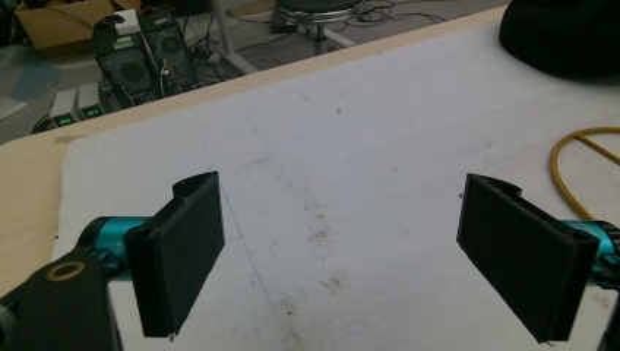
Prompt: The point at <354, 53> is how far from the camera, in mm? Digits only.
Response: 461

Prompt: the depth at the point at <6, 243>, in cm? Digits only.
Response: 26.5

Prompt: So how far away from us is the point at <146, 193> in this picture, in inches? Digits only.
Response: 11.1

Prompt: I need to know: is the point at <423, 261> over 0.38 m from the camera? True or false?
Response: false

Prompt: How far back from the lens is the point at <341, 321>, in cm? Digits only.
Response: 19.7

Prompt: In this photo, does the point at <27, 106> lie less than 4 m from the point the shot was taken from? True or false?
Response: true

